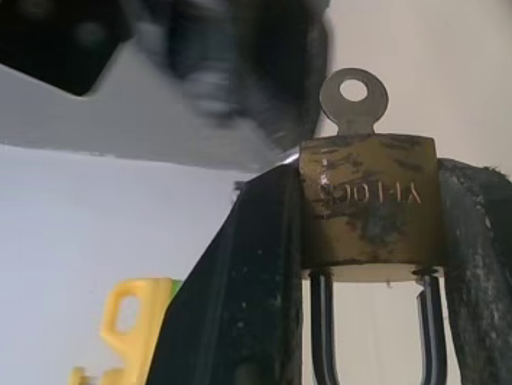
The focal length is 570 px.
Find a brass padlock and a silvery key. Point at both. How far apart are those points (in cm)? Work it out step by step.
Brass padlock: pixel (368, 201), depth ≈ 8.6 cm
Silvery key: pixel (353, 97), depth ≈ 10.4 cm
Difference in the image plane ≈ 1.7 cm
Depth difference = 10.4 - 8.6 = 1.8 cm
Distance = √(difference in the image plane² + depth difference²) = √(1.7² + 1.8²) = 2.5 cm
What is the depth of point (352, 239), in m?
0.085
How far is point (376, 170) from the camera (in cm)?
8.9
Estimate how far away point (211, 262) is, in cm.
7.1
